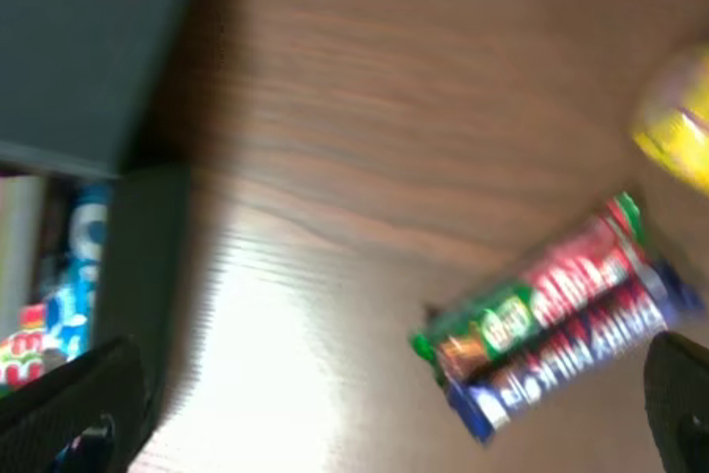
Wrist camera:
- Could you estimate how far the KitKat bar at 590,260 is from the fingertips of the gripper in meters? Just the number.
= 0.204
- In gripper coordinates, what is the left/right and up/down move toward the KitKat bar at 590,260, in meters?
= 0.106 right, then 0.076 down
